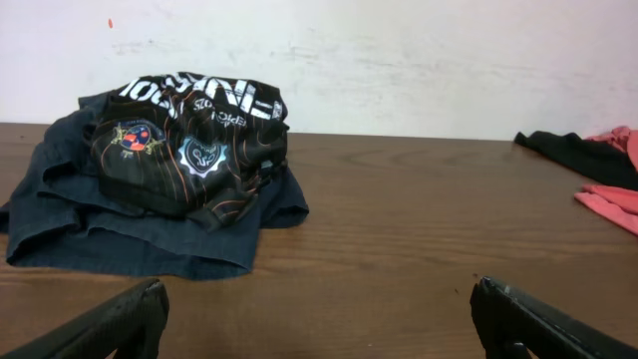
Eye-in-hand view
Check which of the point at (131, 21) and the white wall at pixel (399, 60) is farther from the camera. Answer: The white wall at pixel (399, 60)
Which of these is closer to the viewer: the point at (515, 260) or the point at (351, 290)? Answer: The point at (351, 290)
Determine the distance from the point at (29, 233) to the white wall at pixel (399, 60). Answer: 56.3 cm
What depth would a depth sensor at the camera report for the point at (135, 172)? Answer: 29.8 cm
